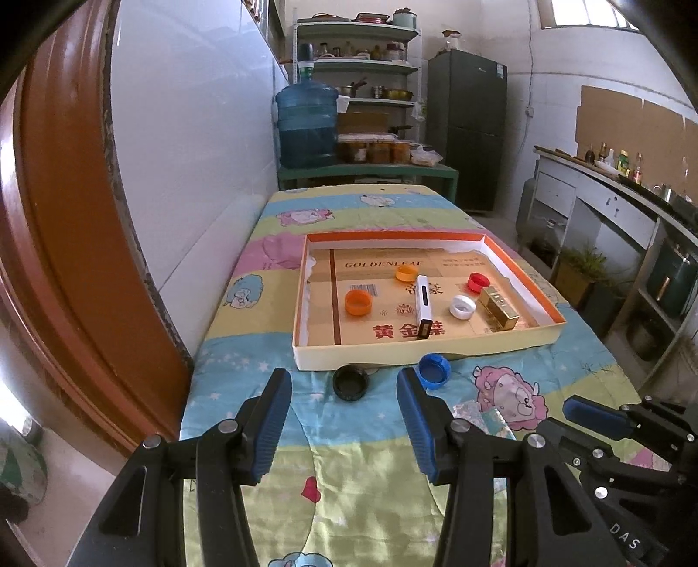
From the camera's spot, on which side of the red bottle cap at (477, 281) should I tell someone to look for the black bottle cap at (350, 383), right or left?
left

In a vertically flipped version of this photo, is the white bottle cap at (461, 306) on the right or left?
right

